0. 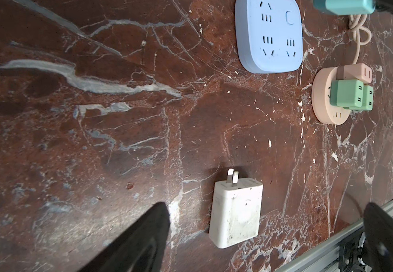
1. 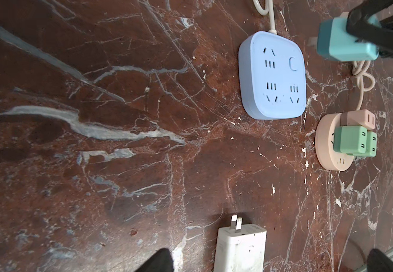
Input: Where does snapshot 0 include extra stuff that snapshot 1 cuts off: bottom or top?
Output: Bottom
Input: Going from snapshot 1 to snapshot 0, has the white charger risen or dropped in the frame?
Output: Risen
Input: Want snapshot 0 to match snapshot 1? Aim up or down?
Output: Up
